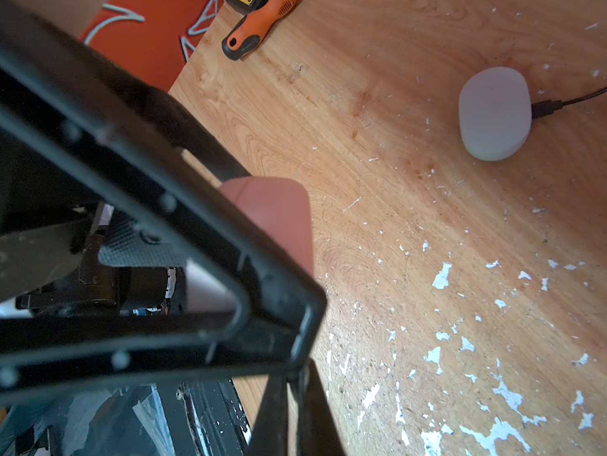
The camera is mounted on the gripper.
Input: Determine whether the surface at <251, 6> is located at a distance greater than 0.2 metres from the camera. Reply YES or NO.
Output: YES
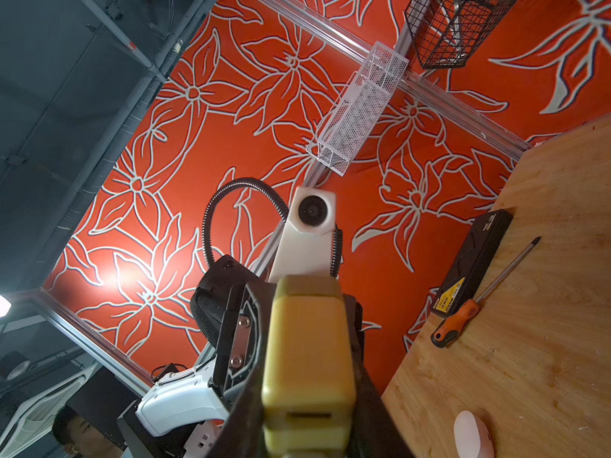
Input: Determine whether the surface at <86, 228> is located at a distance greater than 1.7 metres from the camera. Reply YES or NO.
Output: NO
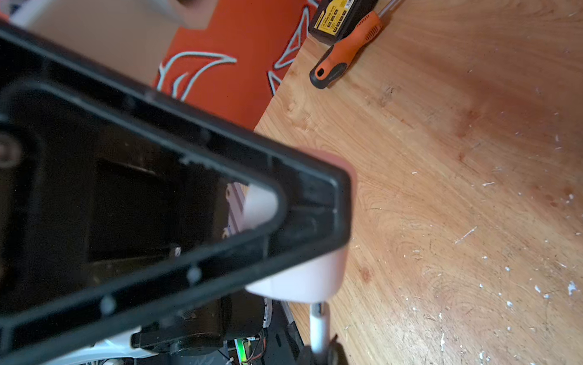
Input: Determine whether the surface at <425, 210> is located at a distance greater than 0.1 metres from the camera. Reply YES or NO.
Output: YES
